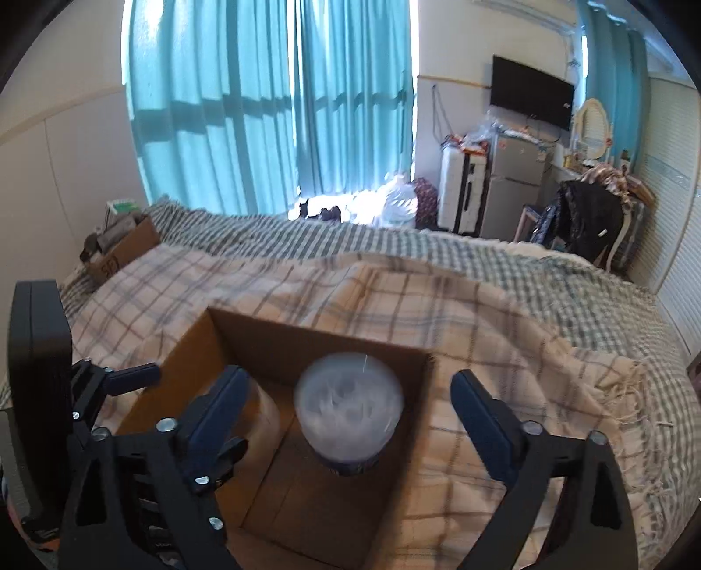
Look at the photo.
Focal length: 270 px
Question: Let me know the depth of the point at (509,399). Give it in cm. Number only.
Answer: 24

Question: Let me know the depth of the point at (524,215). Give it in cm. Number only.
Answer: 131

Question: Let me know the depth of the point at (335,146). Give it in cm. Number only.
Answer: 207

Question: Let me know the depth of the point at (259,379). Give it in cm. Number only.
Answer: 30

Question: Let me know the depth of the point at (486,493). Give it in cm. Number only.
Answer: 17

Question: Let me know the depth of the point at (395,221). Give it in cm. Number only.
Answer: 162

Question: what is distance of the point at (507,99) to the camera
Give it in cm. Number only.
Answer: 134

Question: How long would a straight line from the point at (509,399) to the point at (335,146) be (cm)? Number only.
Answer: 231

